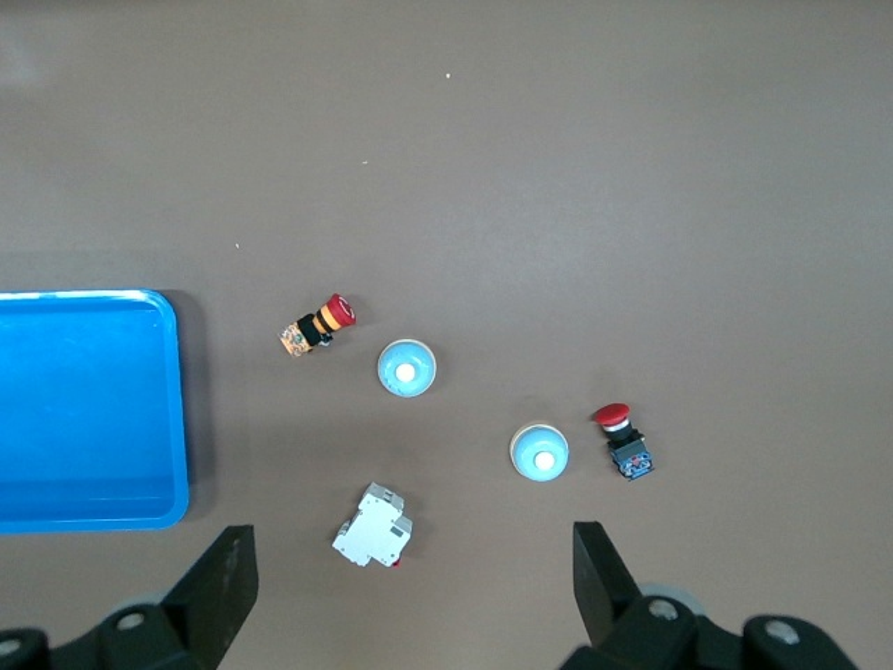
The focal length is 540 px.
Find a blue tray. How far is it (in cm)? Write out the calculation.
Location: (91, 401)
Edges: (87, 291), (94, 529)
Span in pixels = √((94 - 87)² + (529 - 291)²) = 238 px
Real span ≈ 26.3 cm
Depth = focal length · real span / span in pixels = 540 · 26.3 / 238 = 59.7 cm
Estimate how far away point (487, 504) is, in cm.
61.8
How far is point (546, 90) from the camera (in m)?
0.575
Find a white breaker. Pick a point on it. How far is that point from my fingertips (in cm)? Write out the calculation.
Where the fingertips would meet: pixel (414, 533), depth ≈ 16.4 cm
White breaker: pixel (377, 533), depth ≈ 58.5 cm
Forward = object depth - fingertip depth = 58.5 - 16.4 = 42.1 cm
Right of the fingertips ≈ -6.8 cm
Down from the fingertips ≈ 15.4 cm
Total distance = √(forward² + right² + down²) = √(42.1² + (-6.8)² + 15.4²) = 45.3 cm
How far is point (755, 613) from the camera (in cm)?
62.6
